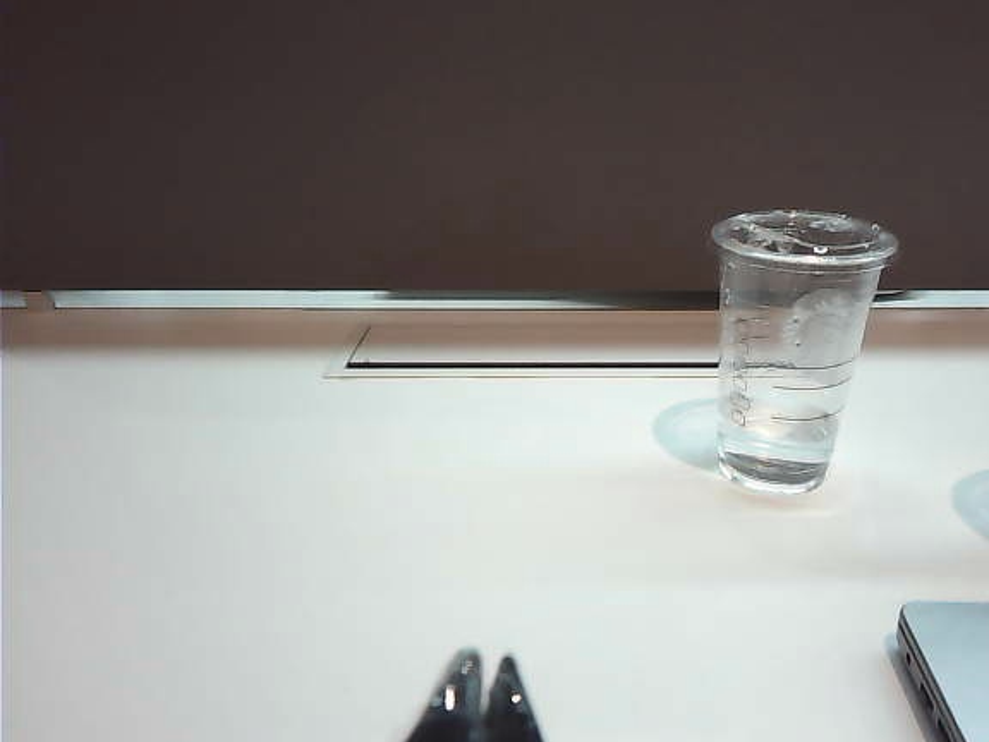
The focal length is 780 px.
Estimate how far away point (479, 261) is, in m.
0.696
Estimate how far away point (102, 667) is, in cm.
32.9
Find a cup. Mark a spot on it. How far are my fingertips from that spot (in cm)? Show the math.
Where the fingertips would meet: at (487, 685), depth ≈ 9.5 cm
Cup: at (799, 268), depth ≈ 39.9 cm
Ahead = object depth - fingertip depth = 39.9 - 9.5 = 30.4 cm
Right of the fingertips ≈ 13.0 cm
Down from the fingertips ≈ -9.1 cm
Total distance = sqrt(ahead^2 + right^2 + down^2) = sqrt(30.4^2 + 13.0^2 + (-9.1)^2) = 34.3 cm
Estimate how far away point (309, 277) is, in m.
0.700
